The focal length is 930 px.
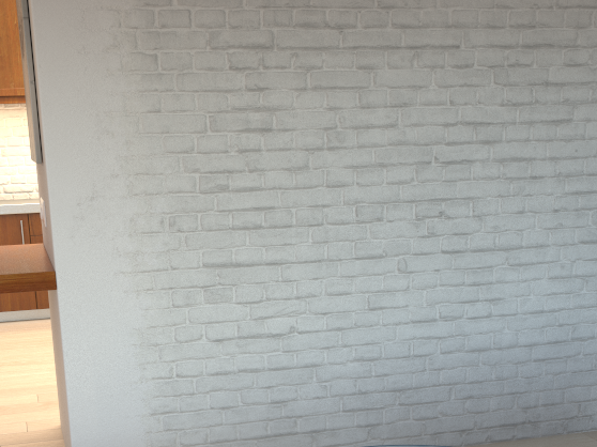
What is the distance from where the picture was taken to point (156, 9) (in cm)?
361

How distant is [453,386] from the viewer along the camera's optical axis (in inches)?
162

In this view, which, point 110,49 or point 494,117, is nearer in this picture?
point 110,49

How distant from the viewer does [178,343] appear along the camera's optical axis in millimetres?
3727

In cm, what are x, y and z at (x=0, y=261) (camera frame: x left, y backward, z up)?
(124, -388, -16)

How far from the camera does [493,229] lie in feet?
13.5

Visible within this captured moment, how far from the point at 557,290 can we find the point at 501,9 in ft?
3.97

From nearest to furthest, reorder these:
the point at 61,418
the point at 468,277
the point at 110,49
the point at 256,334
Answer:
the point at 110,49 < the point at 256,334 < the point at 468,277 < the point at 61,418

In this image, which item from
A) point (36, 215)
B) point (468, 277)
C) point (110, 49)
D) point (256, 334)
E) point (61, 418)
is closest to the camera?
point (110, 49)

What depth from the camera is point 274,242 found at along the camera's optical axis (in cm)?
381

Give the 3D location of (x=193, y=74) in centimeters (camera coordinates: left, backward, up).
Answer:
(40, -366, 55)

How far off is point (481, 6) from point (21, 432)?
9.36 feet

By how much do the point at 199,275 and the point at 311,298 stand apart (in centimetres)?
49

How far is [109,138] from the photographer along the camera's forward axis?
3.59 meters

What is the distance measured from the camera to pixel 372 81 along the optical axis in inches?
153

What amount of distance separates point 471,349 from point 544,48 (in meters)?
1.28

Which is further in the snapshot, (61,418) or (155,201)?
(61,418)

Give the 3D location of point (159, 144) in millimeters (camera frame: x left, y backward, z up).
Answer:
(528, -3646, 291)

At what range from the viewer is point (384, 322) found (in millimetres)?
3988

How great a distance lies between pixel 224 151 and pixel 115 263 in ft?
1.99

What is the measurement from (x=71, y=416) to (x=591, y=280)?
2366 mm

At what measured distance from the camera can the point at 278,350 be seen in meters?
3.86

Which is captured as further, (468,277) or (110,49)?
(468,277)
